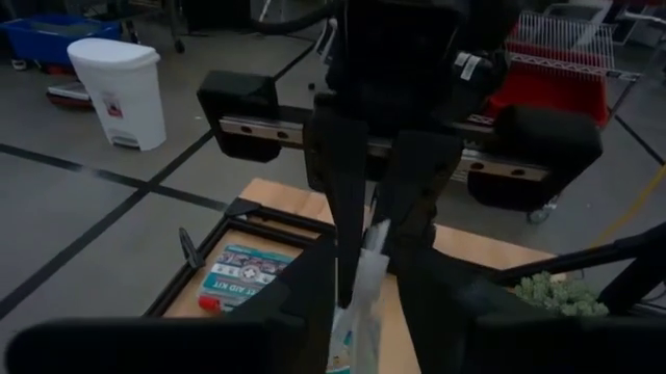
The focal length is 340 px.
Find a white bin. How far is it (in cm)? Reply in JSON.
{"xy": [114, 63], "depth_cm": 186.0}
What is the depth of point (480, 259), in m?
0.725
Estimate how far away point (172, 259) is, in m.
1.592
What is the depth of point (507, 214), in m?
2.150
